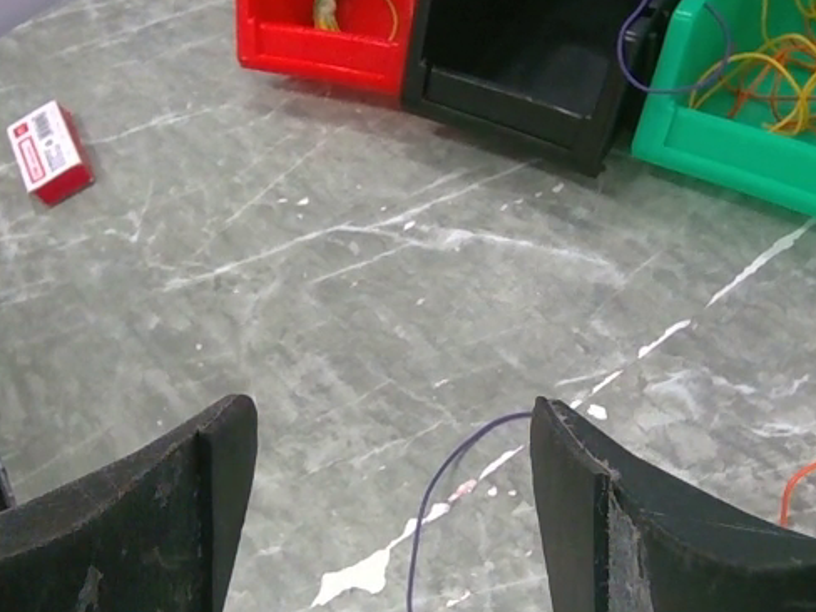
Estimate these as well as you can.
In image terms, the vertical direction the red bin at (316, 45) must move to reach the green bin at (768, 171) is down.
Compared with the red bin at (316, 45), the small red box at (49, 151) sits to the left in the photo.
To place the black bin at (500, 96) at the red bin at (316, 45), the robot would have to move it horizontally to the left in the image.
